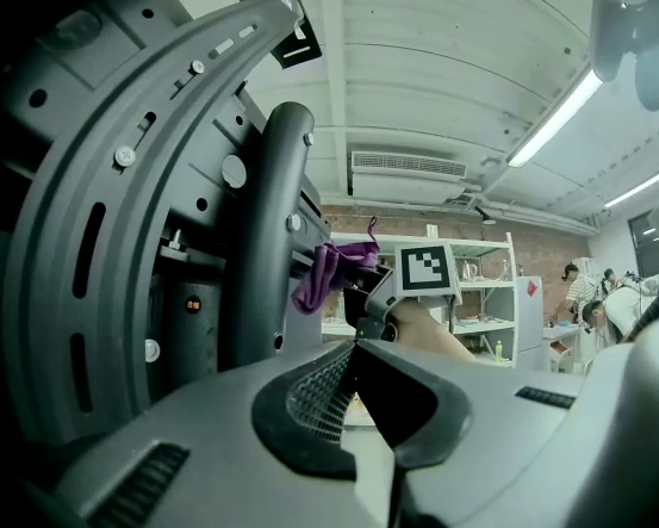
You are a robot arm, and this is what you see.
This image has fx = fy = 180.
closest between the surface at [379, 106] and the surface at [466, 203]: The surface at [379, 106].
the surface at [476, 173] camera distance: 173 cm.
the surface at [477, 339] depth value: 178 cm.
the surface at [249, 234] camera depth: 13 cm.
